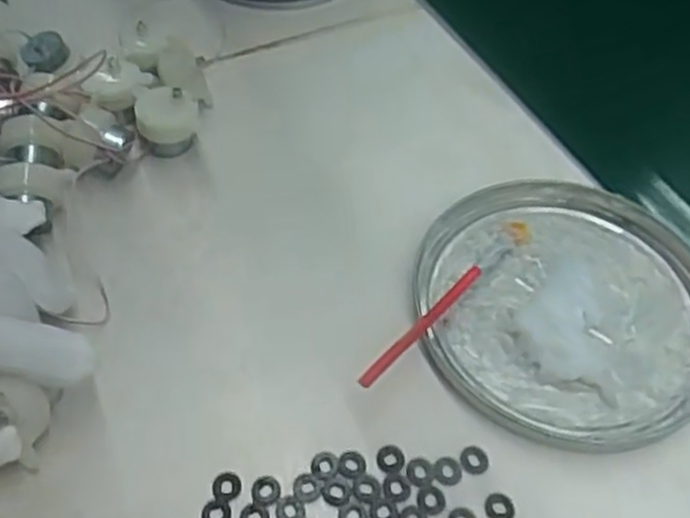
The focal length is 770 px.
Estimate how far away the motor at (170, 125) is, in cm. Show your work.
Opposite edges: (166, 85), (166, 157)
True size ≈ 3.8 cm
Size in pixels = 157 − 85 = 72 px
Depth = focal length × true size / size in pixels = 770 × 3.8 / 72 = 40.6 cm
